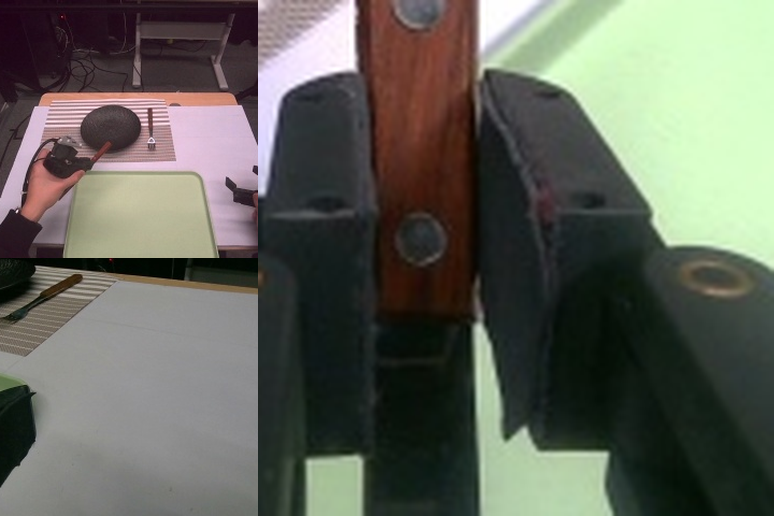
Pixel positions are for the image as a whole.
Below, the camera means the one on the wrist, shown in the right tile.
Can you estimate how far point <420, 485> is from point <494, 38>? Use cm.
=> 13.7
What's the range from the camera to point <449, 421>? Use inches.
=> 4.1
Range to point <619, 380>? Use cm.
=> 8.7
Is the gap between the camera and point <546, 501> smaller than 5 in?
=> no
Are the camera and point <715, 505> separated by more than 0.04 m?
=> yes
